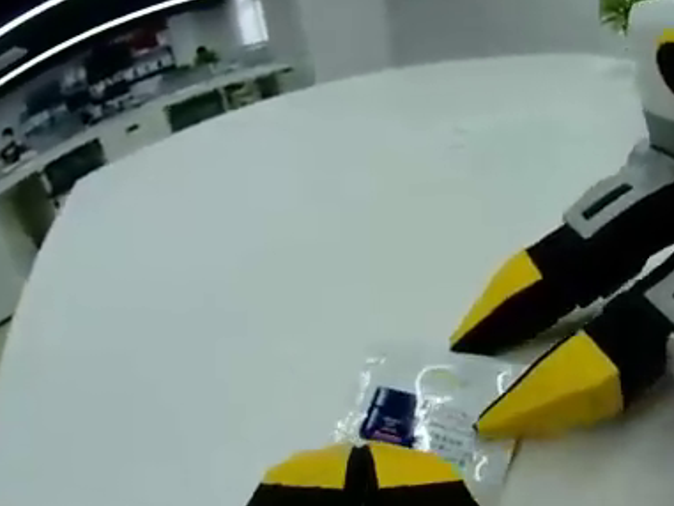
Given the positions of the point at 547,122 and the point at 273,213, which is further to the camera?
the point at 547,122

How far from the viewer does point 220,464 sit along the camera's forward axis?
0.399ft

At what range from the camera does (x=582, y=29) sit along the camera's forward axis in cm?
172.8

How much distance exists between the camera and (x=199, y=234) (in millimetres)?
284

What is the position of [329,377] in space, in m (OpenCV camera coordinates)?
(-0.003, 0.051, 0.149)

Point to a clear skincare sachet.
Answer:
(421,407)

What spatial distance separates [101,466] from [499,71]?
945 millimetres

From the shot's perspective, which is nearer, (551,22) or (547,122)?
(547,122)

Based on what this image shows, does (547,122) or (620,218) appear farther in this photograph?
(547,122)

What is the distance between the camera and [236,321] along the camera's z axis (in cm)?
19.0

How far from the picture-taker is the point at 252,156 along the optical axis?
43.1 cm

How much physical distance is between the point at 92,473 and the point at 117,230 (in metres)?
0.28

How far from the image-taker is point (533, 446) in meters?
0.10

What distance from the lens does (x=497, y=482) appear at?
9.7 centimetres

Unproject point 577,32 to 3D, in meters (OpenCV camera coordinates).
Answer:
(1.554, -1.495, 1.781)

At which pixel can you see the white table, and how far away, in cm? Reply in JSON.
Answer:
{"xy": [232, 305], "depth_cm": 20.1}

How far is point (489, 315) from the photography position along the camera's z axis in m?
0.13

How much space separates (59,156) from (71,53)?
3109mm

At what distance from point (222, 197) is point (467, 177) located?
220mm
